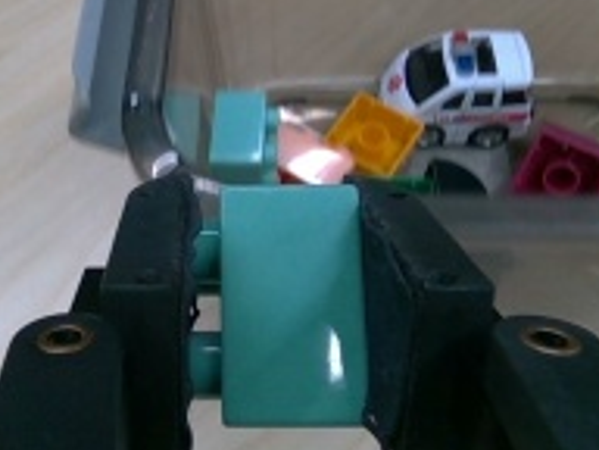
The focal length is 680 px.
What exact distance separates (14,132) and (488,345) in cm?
29.4

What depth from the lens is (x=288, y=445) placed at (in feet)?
0.852

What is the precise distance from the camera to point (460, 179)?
28.5cm

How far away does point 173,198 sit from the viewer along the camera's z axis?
0.318 ft

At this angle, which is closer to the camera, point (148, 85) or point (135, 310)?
point (135, 310)

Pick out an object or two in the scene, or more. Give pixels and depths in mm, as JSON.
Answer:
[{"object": "teal block", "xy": [294, 301], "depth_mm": 94}]

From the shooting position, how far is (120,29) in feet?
0.614

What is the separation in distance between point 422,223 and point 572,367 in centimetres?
2.8

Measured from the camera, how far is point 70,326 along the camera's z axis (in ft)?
0.237

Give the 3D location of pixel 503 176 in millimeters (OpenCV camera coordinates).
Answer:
(89, -22, 315)

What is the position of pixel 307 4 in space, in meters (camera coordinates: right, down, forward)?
(0.003, -0.111, 0.343)

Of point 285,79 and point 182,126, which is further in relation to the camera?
point 285,79

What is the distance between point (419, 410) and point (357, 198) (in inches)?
1.29

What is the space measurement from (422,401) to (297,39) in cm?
28.2

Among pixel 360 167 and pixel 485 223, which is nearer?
pixel 485 223

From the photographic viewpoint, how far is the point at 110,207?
0.301 metres

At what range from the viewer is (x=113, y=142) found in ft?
0.588

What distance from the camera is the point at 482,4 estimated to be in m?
0.364
